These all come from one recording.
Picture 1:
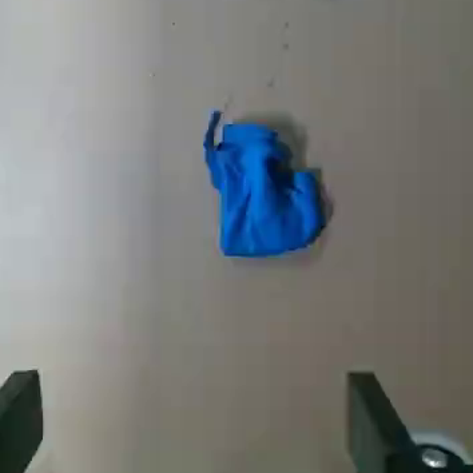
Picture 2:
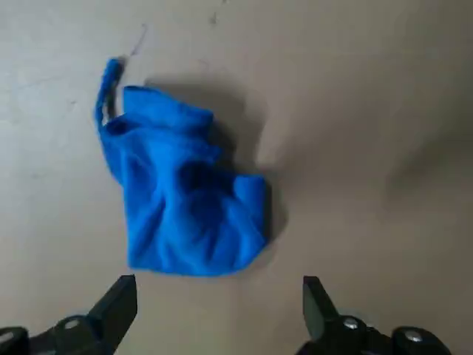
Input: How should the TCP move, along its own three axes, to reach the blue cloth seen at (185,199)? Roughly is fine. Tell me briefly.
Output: 23 millimetres left, 39 millimetres up and 24 millimetres forward in the hand's frame.
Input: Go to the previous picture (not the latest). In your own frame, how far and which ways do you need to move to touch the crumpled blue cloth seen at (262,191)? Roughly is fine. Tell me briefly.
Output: The move is 44 millimetres right, 15 millimetres up and 384 millimetres forward.
